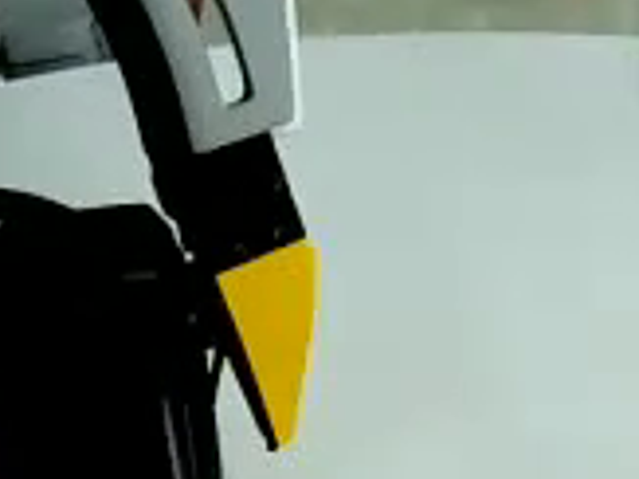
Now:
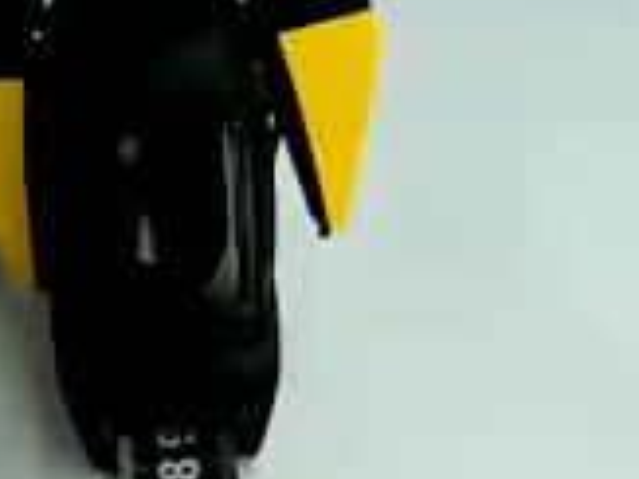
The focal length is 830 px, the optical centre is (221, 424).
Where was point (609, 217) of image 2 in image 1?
[540, 350]
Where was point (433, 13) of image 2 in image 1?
[351, 132]
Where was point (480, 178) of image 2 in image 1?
[408, 328]
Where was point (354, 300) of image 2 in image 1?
out of view
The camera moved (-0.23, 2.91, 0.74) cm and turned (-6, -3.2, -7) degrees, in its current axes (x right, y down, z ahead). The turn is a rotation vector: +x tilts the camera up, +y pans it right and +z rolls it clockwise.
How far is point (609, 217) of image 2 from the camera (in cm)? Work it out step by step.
Same point in image 1: (540, 350)
Lens distortion: too large to triangulate
Estimated depth ≈ 23.7 cm
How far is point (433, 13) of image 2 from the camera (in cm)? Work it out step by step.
Same point in image 1: (351, 132)
Lens distortion: too large to triangulate
Estimated depth ≈ 35.1 cm
